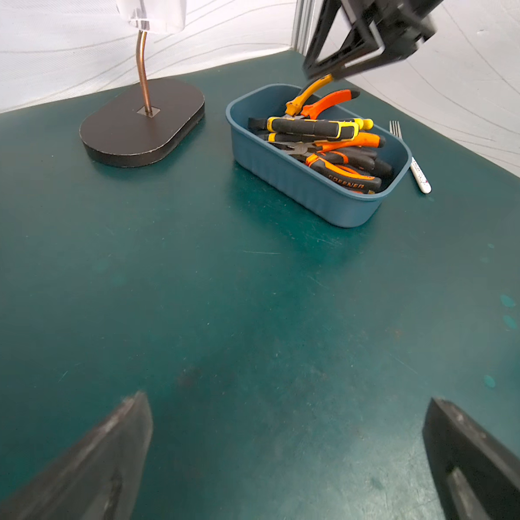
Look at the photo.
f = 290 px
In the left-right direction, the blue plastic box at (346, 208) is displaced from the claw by sixty-nine millimetres right.
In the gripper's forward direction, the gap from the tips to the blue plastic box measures two hundred sixty-seven millimetres.
